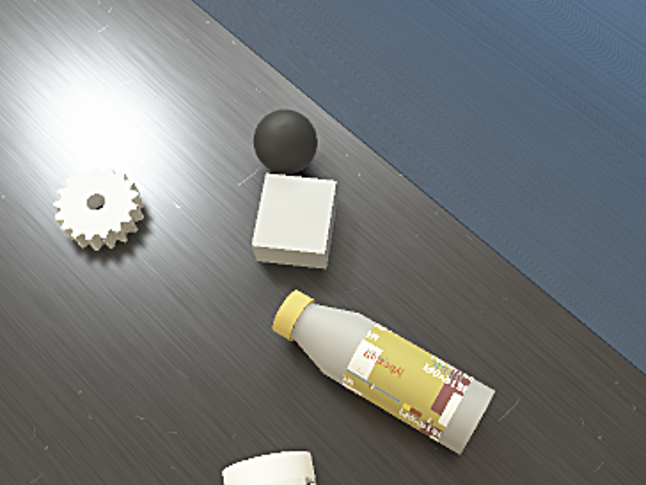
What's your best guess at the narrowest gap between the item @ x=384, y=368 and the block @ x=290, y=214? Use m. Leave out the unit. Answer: 0.03
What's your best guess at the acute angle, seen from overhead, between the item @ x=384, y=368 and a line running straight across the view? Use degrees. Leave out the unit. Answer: 32
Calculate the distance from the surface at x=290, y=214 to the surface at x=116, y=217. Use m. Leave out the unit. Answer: 0.12
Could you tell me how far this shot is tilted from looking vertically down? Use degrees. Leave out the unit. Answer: 25
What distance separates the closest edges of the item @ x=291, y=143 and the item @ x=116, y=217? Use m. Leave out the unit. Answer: 0.09
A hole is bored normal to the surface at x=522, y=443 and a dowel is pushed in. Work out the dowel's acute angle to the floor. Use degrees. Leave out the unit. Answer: 90
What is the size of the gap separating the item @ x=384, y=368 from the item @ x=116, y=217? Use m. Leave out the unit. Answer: 0.13
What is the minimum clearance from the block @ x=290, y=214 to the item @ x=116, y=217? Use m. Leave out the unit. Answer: 0.09
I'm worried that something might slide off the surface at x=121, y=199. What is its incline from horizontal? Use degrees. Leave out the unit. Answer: 1
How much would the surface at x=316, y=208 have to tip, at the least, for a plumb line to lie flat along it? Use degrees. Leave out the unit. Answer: 90
